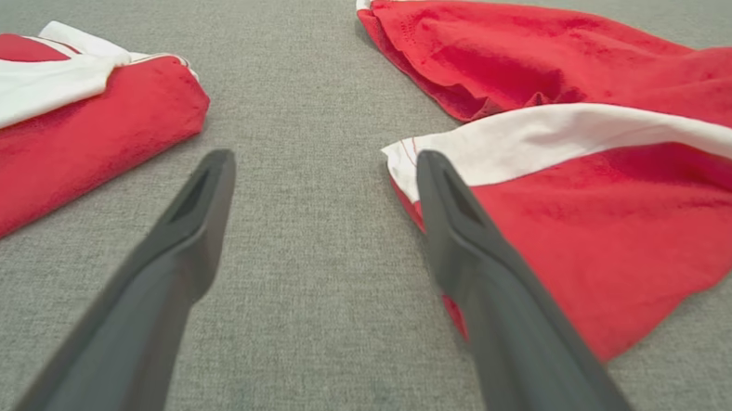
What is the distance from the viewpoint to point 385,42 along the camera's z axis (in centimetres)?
29.4

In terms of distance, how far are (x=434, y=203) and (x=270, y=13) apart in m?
0.300

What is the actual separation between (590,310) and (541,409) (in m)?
0.118

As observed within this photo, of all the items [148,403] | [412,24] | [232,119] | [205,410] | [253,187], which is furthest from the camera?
[412,24]

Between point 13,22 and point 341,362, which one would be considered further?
point 13,22

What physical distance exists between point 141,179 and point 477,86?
0.191 meters

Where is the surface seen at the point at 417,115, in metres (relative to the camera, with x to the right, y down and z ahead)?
(0.029, -0.051, 0.256)

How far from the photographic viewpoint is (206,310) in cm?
17.5

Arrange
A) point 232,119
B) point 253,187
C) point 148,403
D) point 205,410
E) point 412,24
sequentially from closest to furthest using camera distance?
point 148,403
point 205,410
point 253,187
point 232,119
point 412,24

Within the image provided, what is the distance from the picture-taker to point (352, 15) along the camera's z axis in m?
0.342

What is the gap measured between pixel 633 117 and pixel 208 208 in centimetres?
19.4

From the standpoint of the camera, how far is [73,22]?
31.9 centimetres

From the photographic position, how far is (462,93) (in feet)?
0.829

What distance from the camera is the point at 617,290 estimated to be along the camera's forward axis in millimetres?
177

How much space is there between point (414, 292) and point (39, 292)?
0.149m

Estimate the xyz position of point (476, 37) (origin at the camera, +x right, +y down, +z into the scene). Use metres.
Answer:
(0.068, -0.104, 0.276)

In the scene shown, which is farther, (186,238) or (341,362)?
(341,362)

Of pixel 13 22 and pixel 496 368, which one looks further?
pixel 13 22

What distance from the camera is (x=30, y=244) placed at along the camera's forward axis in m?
0.182

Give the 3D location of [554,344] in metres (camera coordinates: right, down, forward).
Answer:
(0.026, 0.019, 0.069)

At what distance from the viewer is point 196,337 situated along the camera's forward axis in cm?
16.9

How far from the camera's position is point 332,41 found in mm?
309

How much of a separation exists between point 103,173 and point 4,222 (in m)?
0.045
